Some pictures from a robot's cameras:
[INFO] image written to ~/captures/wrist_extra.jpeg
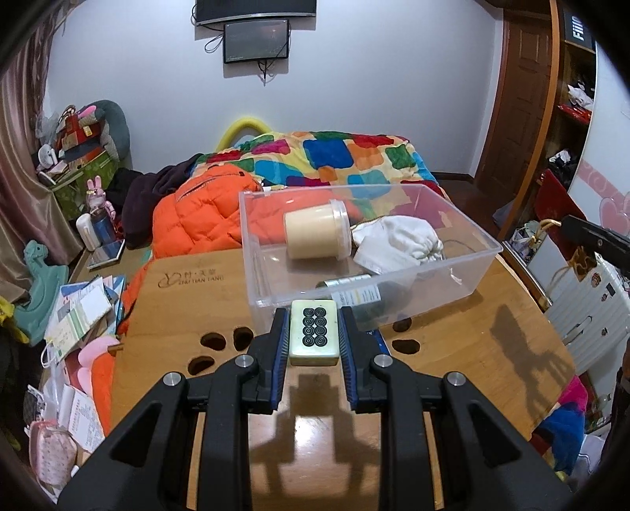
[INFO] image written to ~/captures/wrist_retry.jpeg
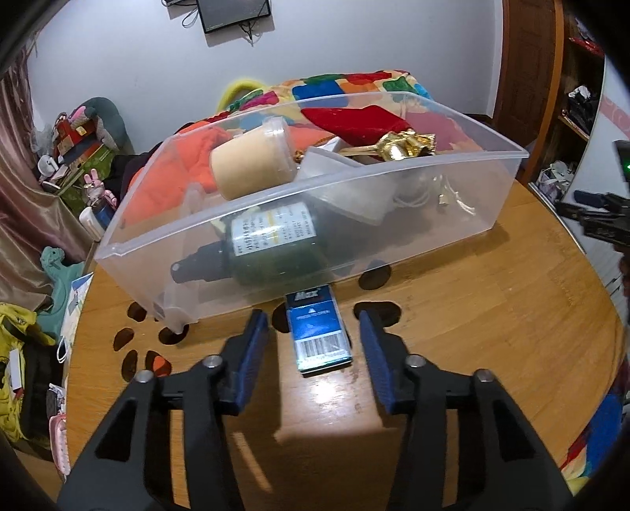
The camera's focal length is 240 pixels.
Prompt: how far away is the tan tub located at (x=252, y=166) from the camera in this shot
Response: 170 millimetres

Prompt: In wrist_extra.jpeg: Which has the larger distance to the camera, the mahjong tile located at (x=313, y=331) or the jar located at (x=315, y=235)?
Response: the jar

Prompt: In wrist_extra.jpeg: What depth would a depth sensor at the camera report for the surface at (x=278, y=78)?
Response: 1257 millimetres

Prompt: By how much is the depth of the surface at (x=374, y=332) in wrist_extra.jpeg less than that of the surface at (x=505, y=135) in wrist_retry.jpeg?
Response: 1320 millimetres

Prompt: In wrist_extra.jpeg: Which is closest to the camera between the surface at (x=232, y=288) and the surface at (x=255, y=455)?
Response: the surface at (x=255, y=455)

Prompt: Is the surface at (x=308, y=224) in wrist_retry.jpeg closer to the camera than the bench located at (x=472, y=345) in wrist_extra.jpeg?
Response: yes

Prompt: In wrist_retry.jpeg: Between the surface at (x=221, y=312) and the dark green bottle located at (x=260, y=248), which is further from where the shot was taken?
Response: the surface at (x=221, y=312)

